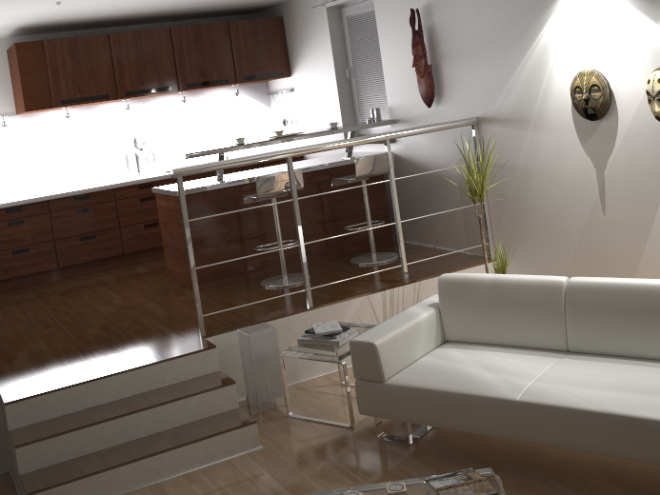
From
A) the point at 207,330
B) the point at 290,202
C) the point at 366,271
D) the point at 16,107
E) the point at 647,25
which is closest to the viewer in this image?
the point at 647,25

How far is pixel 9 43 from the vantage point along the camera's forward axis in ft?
25.6

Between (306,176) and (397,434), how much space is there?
2.80 metres

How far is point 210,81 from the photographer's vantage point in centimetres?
814

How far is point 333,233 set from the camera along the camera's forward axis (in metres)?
7.05

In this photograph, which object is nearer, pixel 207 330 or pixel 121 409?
pixel 121 409

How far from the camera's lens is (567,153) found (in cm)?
536

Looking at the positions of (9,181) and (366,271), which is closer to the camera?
(366,271)

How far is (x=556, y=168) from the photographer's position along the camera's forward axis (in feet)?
18.0

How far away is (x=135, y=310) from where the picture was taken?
20.1 ft

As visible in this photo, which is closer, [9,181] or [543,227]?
[543,227]

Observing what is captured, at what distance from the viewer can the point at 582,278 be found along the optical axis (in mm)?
4296

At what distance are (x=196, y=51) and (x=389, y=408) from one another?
4895 mm

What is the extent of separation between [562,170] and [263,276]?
8.19 ft

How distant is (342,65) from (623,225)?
137 inches

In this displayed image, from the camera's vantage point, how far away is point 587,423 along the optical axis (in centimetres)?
367

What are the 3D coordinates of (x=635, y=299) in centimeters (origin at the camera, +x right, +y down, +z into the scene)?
(144, 23, 410)

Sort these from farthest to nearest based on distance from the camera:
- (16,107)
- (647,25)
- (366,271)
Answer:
1. (16,107)
2. (366,271)
3. (647,25)

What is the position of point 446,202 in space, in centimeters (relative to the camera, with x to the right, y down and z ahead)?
(91, -36, 664)

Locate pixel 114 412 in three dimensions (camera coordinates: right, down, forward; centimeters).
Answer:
(-115, 88, 457)

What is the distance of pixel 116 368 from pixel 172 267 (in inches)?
84.1

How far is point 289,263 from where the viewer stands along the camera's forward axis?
6.88 meters

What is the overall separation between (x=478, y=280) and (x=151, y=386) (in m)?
1.93
